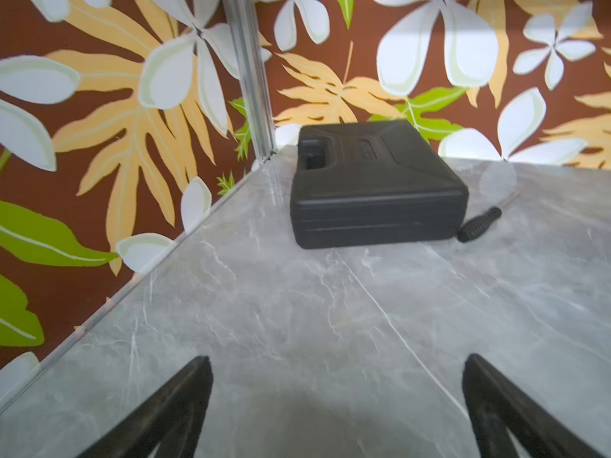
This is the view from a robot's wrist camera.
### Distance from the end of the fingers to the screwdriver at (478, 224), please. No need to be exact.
259 mm.

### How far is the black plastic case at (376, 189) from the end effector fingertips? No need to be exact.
189 mm.

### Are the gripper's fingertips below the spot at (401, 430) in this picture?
No.

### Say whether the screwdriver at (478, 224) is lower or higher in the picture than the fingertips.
Higher.

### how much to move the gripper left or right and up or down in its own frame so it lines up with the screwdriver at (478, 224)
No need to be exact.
Right: 162 mm, down: 41 mm.

